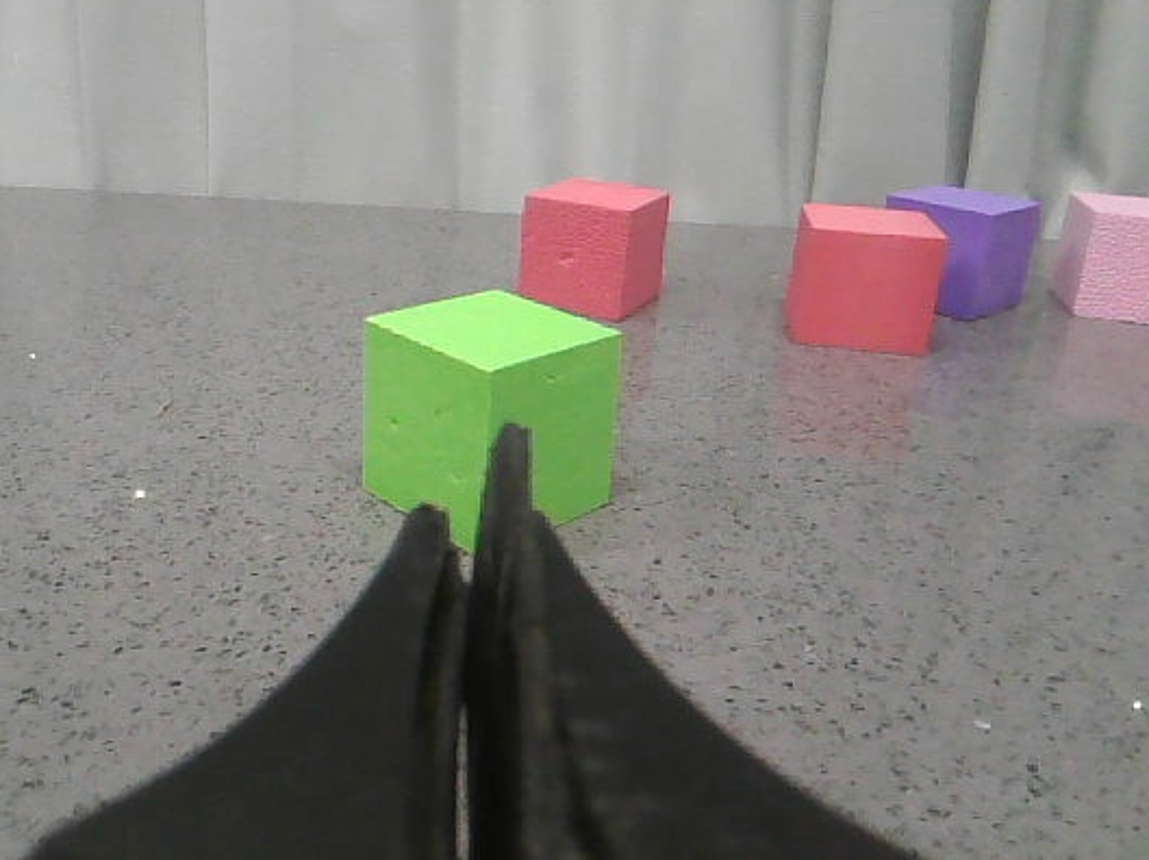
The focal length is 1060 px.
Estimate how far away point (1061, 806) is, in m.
0.238
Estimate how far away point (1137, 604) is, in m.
0.318
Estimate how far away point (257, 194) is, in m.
0.795
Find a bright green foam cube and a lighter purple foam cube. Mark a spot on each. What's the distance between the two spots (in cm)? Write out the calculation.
Bright green foam cube: pixel (459, 368), depth ~ 31.3 cm
Lighter purple foam cube: pixel (991, 229), depth ~ 56.4 cm
Offset in the image plane ~ 28.1 cm
Depth offset = 56.4 - 31.3 = 25.1 cm
Straight-line distance = sqrt(offset in the image plane**2 + depth offset**2) = sqrt(28.1**2 + 25.1**2) = 37.7 cm
